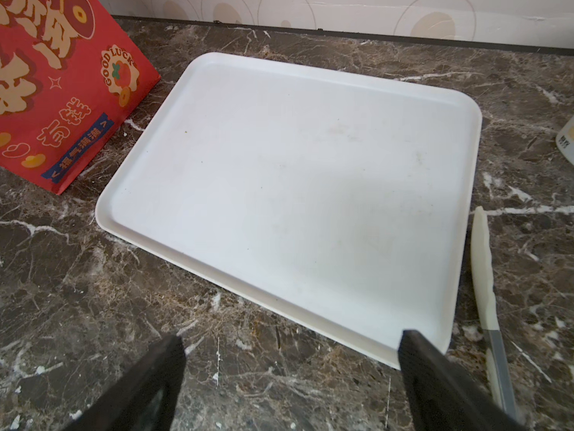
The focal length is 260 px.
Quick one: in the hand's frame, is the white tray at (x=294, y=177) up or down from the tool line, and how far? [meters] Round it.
Down 0.02 meters
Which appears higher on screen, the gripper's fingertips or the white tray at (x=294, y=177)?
The white tray at (x=294, y=177)
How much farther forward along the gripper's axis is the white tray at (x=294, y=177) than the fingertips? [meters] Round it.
0.20 meters
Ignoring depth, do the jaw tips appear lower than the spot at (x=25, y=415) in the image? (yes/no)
No
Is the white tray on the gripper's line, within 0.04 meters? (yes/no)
Yes
